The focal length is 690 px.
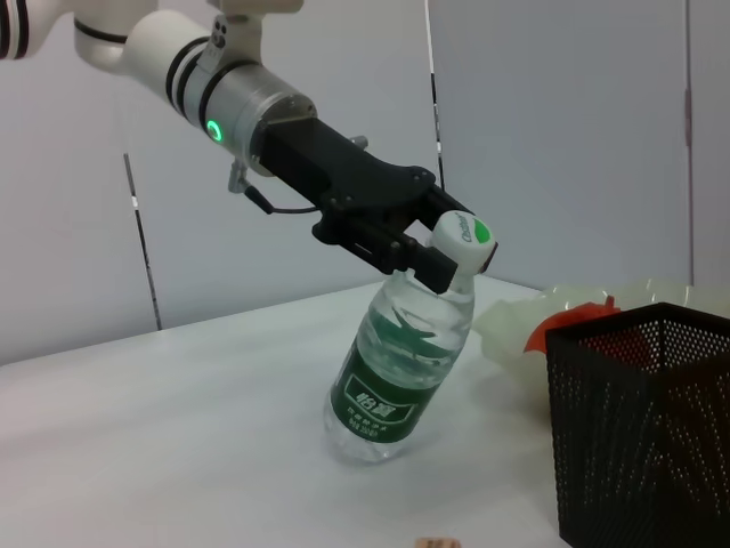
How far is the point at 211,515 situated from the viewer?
0.413 metres

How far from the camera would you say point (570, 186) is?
73.4cm

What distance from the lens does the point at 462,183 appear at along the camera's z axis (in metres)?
0.914

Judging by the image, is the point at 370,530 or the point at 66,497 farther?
the point at 66,497

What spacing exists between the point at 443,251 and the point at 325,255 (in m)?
0.559

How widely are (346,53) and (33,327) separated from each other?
1.638ft

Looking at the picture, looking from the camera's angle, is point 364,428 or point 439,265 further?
point 364,428

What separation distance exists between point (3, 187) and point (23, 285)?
112mm

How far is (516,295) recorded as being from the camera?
0.809 m

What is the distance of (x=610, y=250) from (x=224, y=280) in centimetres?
46.6

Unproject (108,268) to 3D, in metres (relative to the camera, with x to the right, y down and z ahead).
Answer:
(-0.314, -0.008, 0.827)

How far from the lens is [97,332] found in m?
0.835

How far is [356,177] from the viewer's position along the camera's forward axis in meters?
0.385

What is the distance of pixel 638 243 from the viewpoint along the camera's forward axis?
66.6cm

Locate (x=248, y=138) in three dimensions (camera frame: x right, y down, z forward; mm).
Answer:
(-73, -80, 405)

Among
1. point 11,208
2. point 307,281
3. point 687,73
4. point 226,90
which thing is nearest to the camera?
point 226,90

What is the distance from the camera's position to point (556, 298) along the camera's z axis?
596mm

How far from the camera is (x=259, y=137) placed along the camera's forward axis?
1.336 ft

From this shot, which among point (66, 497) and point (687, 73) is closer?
point (66, 497)

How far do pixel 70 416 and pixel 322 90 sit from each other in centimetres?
49.2

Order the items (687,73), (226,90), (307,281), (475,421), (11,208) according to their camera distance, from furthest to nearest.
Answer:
1. (307,281)
2. (11,208)
3. (687,73)
4. (475,421)
5. (226,90)

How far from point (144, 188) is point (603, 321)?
630 mm

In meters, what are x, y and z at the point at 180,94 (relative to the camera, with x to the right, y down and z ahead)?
(-0.118, -0.111, 0.426)
